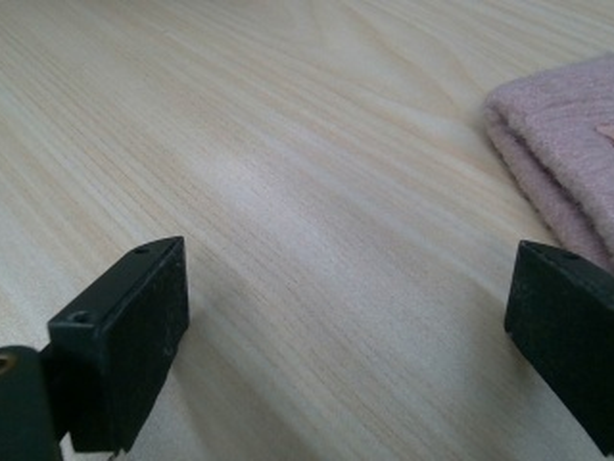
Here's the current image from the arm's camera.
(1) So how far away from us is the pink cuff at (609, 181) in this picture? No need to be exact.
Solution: The depth of the pink cuff at (609, 181) is 102 millimeters.
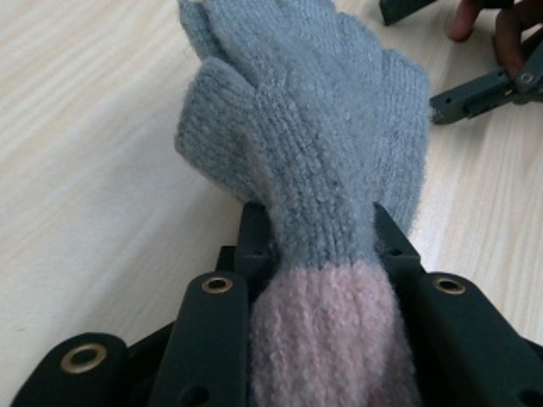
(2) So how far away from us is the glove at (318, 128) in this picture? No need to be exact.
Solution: The depth of the glove at (318, 128) is 87 millimeters.
